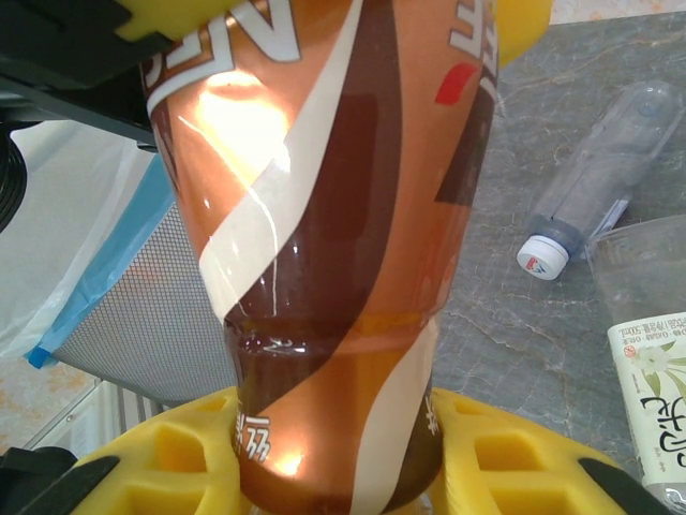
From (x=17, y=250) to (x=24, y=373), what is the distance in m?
0.428

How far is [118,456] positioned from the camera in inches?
2.54

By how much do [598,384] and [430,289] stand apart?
25.7 centimetres

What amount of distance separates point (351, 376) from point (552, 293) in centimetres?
30.2

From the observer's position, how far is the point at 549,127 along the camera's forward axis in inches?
17.38

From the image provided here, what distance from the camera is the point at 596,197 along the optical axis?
30.1cm

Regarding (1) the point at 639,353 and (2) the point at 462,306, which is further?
(2) the point at 462,306

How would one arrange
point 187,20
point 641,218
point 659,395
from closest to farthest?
point 187,20 < point 659,395 < point 641,218

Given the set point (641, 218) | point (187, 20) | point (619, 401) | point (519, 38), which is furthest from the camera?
point (641, 218)

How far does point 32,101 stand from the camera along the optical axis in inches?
2.64

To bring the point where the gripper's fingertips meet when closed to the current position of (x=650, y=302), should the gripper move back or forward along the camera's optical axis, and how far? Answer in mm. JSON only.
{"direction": "forward", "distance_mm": 137}

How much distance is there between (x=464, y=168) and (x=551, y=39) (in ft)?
1.996

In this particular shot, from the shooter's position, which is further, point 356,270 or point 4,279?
point 4,279

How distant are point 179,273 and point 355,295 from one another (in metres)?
0.314

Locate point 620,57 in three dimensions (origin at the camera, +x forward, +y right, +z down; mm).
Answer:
(451, 296, -213)

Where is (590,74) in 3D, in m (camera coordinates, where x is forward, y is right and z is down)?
(0.460, 0.269, -0.199)

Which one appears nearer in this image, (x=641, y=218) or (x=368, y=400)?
(x=368, y=400)

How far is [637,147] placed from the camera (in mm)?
310

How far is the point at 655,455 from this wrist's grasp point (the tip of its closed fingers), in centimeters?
18.0

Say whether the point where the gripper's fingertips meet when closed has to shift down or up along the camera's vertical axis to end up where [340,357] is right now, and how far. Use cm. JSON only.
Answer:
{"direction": "up", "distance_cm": 2.0}

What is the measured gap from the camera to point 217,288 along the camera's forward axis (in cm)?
6.6

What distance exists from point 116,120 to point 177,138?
0.022m

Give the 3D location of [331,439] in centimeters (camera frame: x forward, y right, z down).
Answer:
(6.2, -0.2, 2.8)

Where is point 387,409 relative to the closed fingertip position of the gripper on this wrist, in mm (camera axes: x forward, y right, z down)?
(-29, 6, -11)

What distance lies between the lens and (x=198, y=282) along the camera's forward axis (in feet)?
1.172

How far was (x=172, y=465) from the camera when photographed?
7.1 centimetres

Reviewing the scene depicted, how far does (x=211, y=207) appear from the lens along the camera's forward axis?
0.202 ft
